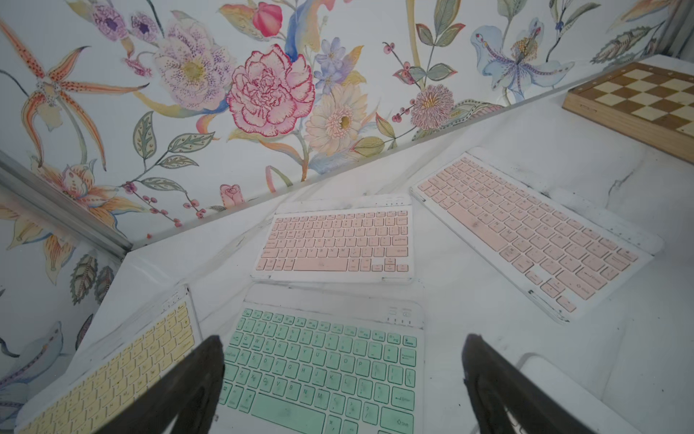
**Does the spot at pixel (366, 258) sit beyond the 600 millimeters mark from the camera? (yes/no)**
no

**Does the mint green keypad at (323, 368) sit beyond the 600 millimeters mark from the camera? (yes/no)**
no

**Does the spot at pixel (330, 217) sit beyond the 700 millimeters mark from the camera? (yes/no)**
no

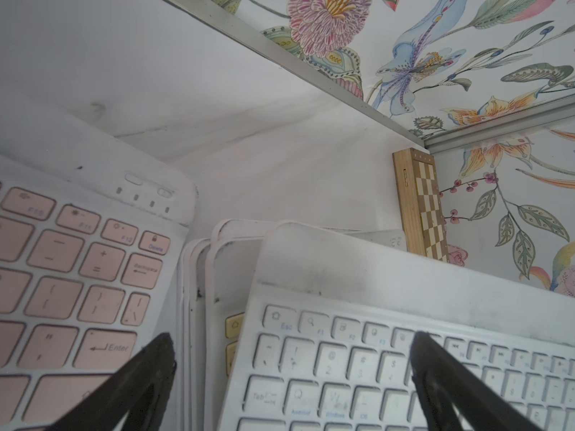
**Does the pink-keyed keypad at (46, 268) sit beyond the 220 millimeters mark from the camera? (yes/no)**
no

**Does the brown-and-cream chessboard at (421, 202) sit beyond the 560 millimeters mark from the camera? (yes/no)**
no

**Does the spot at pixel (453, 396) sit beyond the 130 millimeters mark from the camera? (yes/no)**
no

